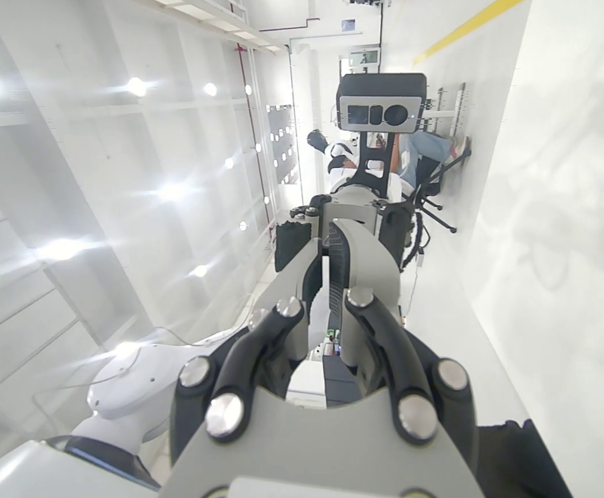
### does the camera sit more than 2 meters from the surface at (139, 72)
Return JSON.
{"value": true}

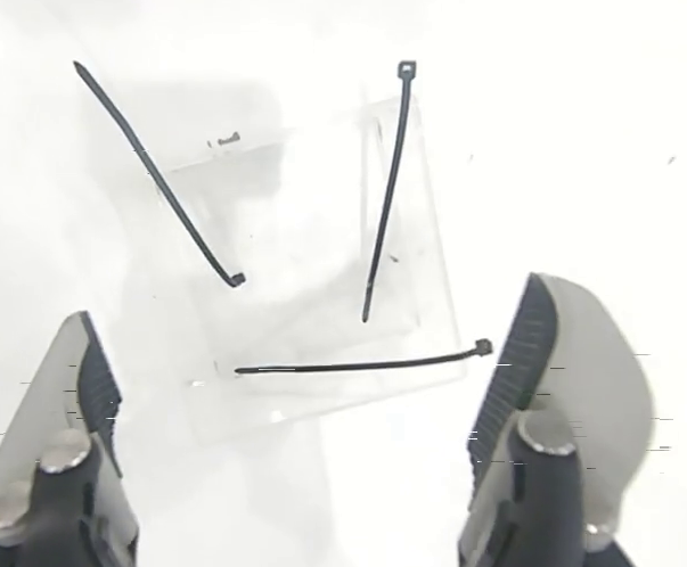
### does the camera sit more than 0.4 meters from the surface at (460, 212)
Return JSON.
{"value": false}

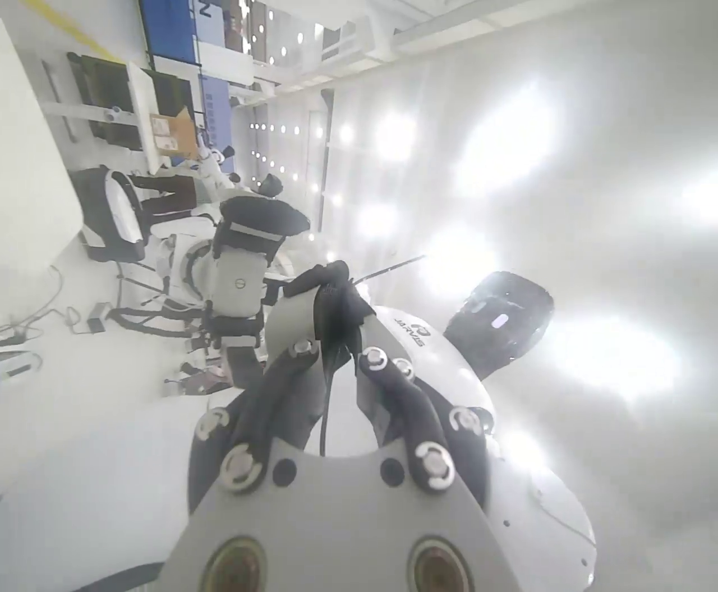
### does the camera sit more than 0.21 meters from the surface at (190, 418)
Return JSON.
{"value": true}

